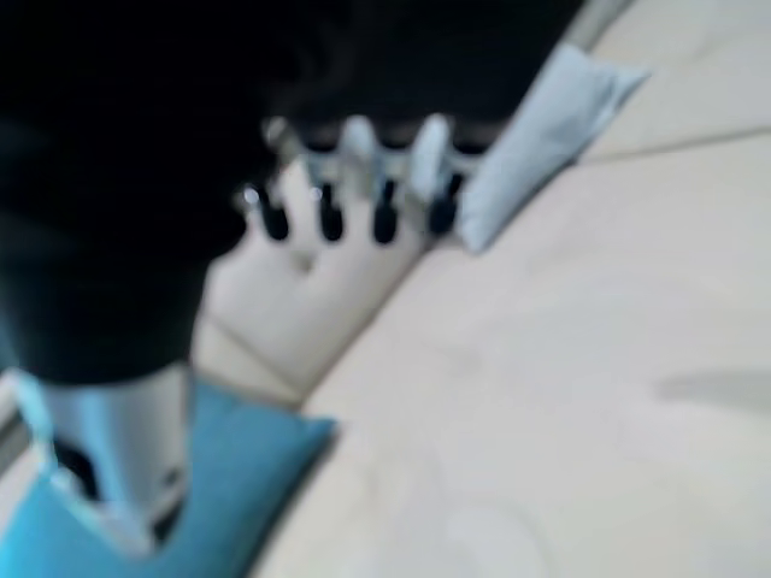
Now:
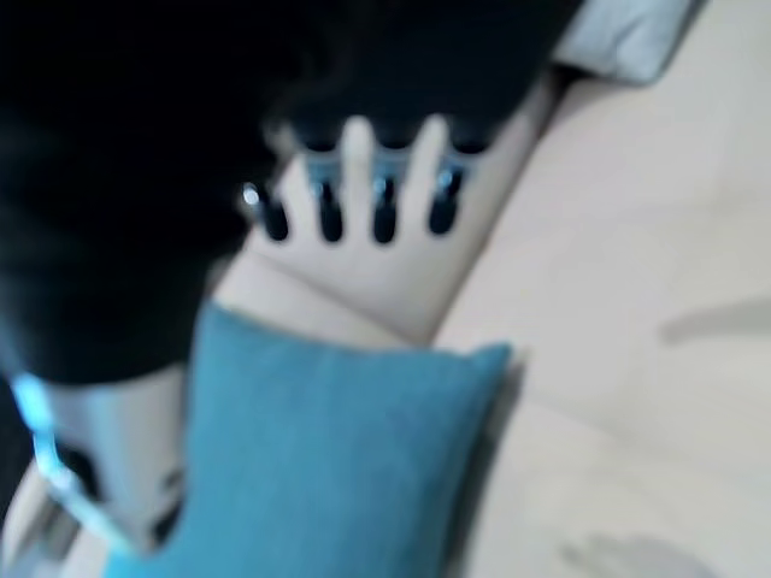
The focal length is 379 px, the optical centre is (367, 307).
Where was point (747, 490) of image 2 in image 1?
[395, 559]
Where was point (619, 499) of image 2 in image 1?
[347, 551]
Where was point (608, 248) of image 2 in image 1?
[412, 371]
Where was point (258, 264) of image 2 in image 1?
hidden
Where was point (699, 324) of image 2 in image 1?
[421, 447]
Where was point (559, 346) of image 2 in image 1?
[364, 435]
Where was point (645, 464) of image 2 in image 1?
[365, 531]
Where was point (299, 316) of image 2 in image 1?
[207, 355]
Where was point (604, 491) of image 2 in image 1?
[342, 545]
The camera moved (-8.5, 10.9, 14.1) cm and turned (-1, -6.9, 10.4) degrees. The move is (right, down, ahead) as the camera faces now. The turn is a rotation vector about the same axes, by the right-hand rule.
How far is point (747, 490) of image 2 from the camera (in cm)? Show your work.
Match in image 1: (395, 559)
Lens distortion: small
Corrected for the turn = (395, 559) rotated by (1, 6.9, -10.4) degrees = (486, 542)
Shift in x = 486 - 747 = -261 px
Pixels from centre = 486 - 367 = 119 px
Depth = (focal length * move right - pixels from centre * move ahead) / shift = (379 * (-8.5) - 119 * 14.1) / (-261) = (-3221.5 - 1677.9) / (-261) = -4899.4 / (-261) = 18.8 cm
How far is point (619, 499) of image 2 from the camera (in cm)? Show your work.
Match in image 1: (347, 551)
Lens distortion: small
Corrected for the turn = (347, 551) rotated by (1, 6.9, -10.4) degrees = (436, 539)
Shift in x = 436 - 619 = -183 px
Pixels from centre = 436 - 367 = 69 px
Depth = (focal length * move right - pixels from centre * move ahead) / shift = (379 * (-8.5) - 69 * 14.1) / (-183) = (-3221.5 - 972.9) / (-183) = -4194.4 / (-183) = 22.9 cm
